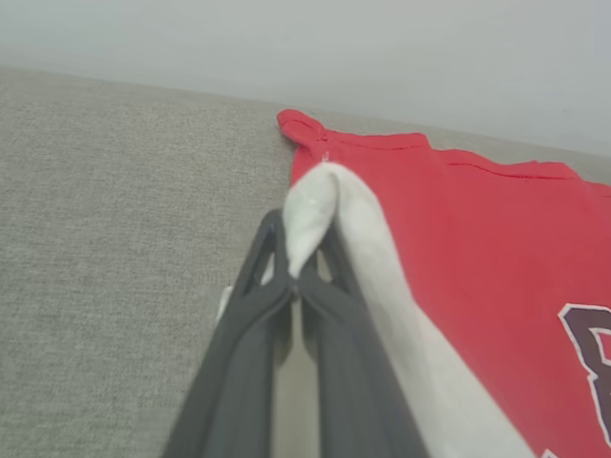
**Determine the distance from the point at column 466, row 111 to the point at column 113, row 232. Use centimetres. Return JSON.**
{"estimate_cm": 50}

**what depth is the point at column 113, row 232 at
Use centimetres. Return JSON.**
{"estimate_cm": 23}

**Would you say the point at column 501, row 4 is behind the point at column 192, row 160, depth-wise, from the camera's view? Return JSON.**
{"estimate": true}

